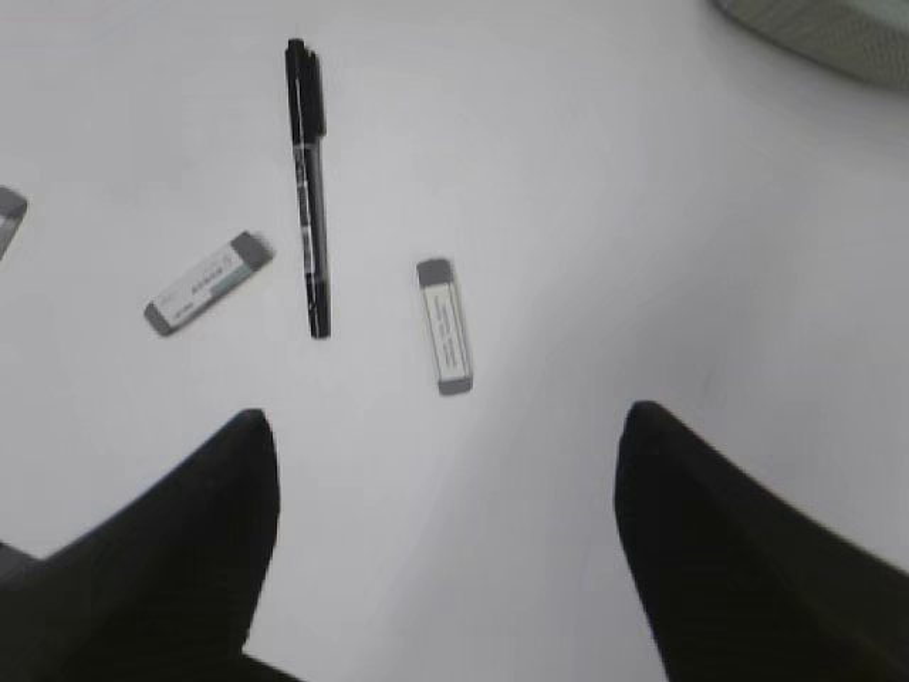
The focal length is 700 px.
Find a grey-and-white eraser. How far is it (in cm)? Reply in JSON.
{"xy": [436, 273], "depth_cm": 31.4}
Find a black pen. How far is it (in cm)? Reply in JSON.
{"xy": [304, 74], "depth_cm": 31.1}
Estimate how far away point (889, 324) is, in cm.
32.3
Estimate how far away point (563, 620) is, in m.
0.330
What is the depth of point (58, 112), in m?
0.322
